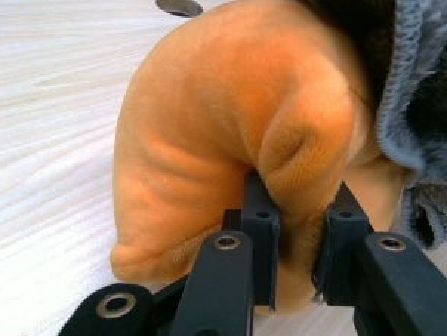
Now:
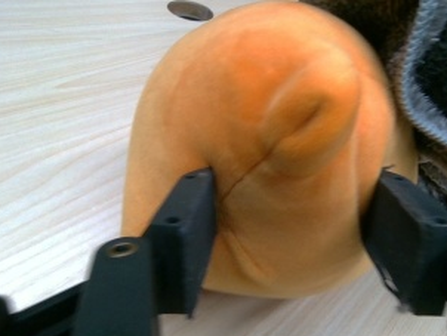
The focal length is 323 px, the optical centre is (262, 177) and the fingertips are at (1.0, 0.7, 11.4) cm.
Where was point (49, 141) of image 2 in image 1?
[26, 140]
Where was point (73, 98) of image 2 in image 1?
[53, 96]
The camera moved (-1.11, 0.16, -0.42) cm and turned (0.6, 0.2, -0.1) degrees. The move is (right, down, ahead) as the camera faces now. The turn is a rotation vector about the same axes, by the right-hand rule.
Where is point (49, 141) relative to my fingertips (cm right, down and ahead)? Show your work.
Match in image 1: (26, 140)
Lens distortion: small
Without the rotation = (26, 140) rotated by (-0.6, -0.2, 0.1) degrees = (25, 143)
Disparity in x = 25 - 49 = -24 px
Pixels from centre = 25 - 262 = -237 px
Depth = (focal length * move right - pixels from centre * move ahead) / disparity = (323 * (-1.11) - (-237) * (-0.42)) / (-24) = (-358.53 - 99.54) / (-24) = -458.07 / (-24) = 19.1 cm
Right of the camera = (x - centre x) * depth / focal length = (49 - 262) * 19.1 / 323 = -12.6 cm
Down from the camera = (y - centre y) * depth / focal length = (141 - 177) * 19.1 / 323 = -2.1 cm
Offset = (right, down, depth) - fingertips = (-12.6, -2.1, 19.1) - (1.0, 0.7, 11.4) = (-13.6, -2.8, 7.7) cm
Between the fingers? no
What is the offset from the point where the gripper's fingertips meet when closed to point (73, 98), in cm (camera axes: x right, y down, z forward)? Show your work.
Match in image 1: (53, 96)
Lens distortion: small
Without the rotation = (53, 96) rotated by (-0.6, -0.2, 0.1) degrees = (52, 99)
Disparity in x = 52 - 73 = -21 px
Pixels from centre = 52 - 262 = -210 px
Depth = (focal length * move right - pixels from centre * move ahead) / disparity = (323 * (-1.11) - (-210) * (-0.42)) / (-21) = (-358.53 - 88.2) / (-21) = -446.73 / (-21) = 21.3 cm
Right of the camera ~ -12.6 cm
Down from the camera ~ -5.3 cm
Offset = (right, down, depth) - fingertips = (-12.6, -5.3, 21.3) - (1.0, 0.7, 11.4) = (-13.6, -6.0, 9.9) cm
Between the fingers? no
